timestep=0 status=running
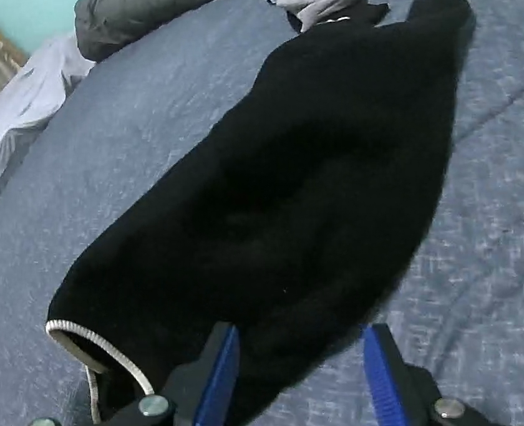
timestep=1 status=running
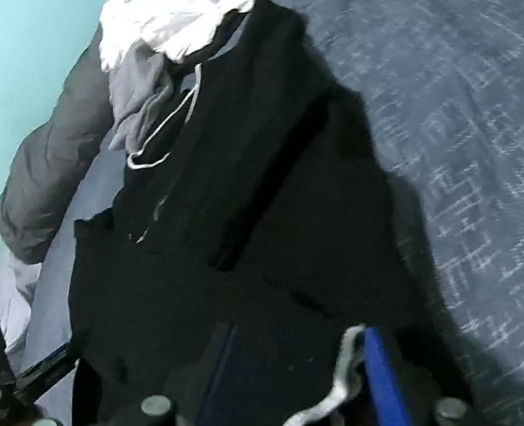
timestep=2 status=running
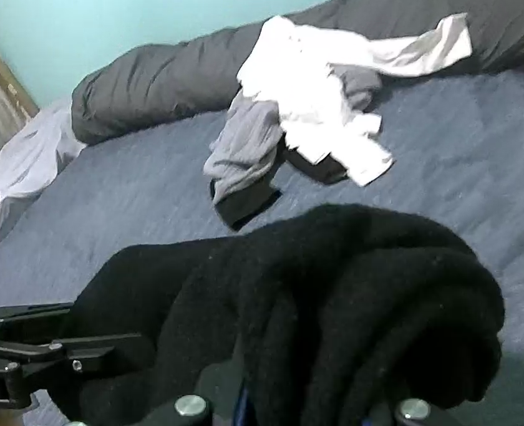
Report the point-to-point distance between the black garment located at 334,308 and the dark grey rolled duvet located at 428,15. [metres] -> 0.893 meters
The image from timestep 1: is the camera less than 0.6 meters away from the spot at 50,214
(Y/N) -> N
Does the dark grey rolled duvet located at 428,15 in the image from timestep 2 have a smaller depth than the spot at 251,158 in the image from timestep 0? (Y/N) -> N
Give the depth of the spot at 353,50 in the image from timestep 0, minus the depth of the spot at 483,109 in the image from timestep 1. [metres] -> 0.143 meters
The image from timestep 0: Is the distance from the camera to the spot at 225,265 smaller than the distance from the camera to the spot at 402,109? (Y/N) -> Y
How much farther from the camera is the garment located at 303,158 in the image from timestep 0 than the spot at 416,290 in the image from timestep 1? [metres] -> 0.114 meters
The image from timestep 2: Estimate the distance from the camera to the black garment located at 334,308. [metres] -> 0.094 meters
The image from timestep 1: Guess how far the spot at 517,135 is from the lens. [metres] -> 0.126 meters
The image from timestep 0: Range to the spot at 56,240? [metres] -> 0.574 meters
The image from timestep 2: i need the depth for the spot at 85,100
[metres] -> 1.294 meters
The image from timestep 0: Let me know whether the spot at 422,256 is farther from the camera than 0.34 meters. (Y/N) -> N
